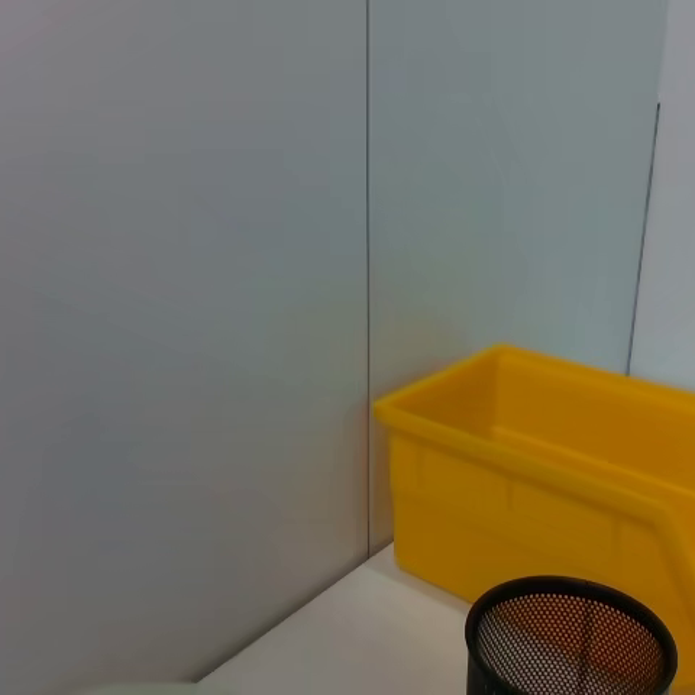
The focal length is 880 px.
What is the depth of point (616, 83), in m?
0.725
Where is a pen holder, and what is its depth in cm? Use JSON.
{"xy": [572, 637], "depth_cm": 39.8}
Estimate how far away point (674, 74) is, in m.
0.775
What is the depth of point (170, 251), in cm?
40.8
